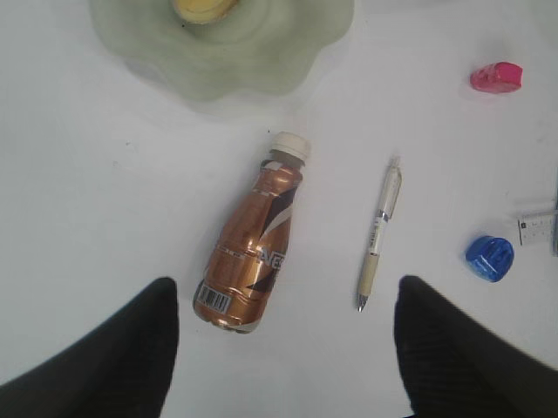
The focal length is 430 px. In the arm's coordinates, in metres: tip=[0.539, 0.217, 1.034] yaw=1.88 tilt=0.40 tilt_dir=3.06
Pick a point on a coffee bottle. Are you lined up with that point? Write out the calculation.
Coffee bottle: pixel (251, 239)
Spot straight below the gripper: (239, 236)
Gap right in the image ≈ 0.009 m
Gap up in the image ≈ -0.003 m
Image right, in the arm's axes = (cos(yaw), sin(yaw)) = (cos(1.88), sin(1.88)) = (-0.304, 0.953)
Image up, in the arm's axes = (-sin(yaw), cos(yaw)) = (-0.953, -0.304)
Move = gap right × image right + gap up × image up = 0.009 × (-0.304, 0.953) + (-0.003) × (-0.953, -0.304) = (0.000, 0.009) m
New position = tip + move = (0.539, 0.217) + (0.000, 0.009) = (0.539, 0.226) m
Distance to move = √(0.000² + 0.009²) = 0.009 m
Lined up (within 0.02 m)? 0.009 < 0.02, so yes
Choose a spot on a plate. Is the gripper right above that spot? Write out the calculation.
Plate: pixel (261, 61)
Spot straight below the gripper: (239, 236)
Gap right in the image ≈ 0.021 m
Gap up in the image ≈ 0.153 m
Image right, in the arm's axes = (cos(yaw), sin(yaw)) = (cos(1.88), sin(1.88)) = (-0.304, 0.953)
Image up, in the arm's axes = (-sin(yaw), cos(yaw)) = (-0.953, -0.304)
Move = gap right × image right + gap up × image up = 0.021 × (-0.304, 0.953) + 0.153 × (-0.953, -0.304) = (-0.152, -0.026) m
New position = tip + move = (0.539, 0.217) + (-0.152, -0.026) = (0.387, 0.191) m
Distance to move = √((-0.152)² + (-0.026)²) = 0.154 m
Lined up (within 0.02 m)? 0.154 ≥ 0.02, so no
